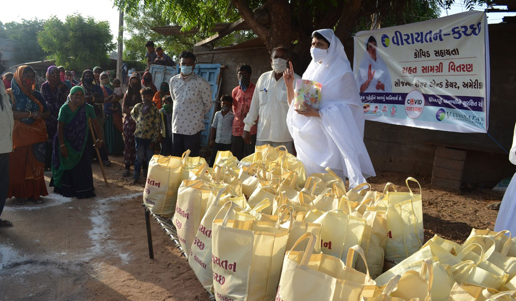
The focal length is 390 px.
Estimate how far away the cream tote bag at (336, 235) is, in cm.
178.8
